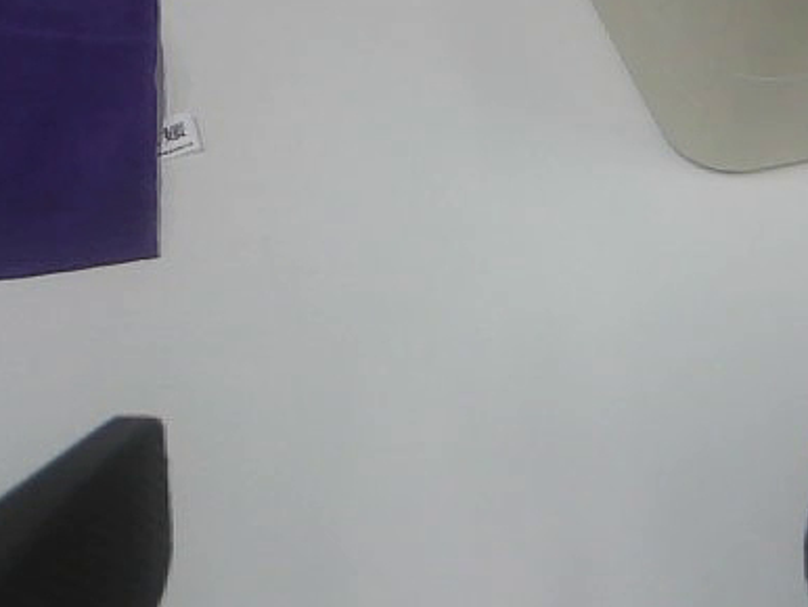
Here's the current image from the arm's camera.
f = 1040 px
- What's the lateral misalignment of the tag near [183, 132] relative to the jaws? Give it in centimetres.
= left 13.2
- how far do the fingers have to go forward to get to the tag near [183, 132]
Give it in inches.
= 14.1
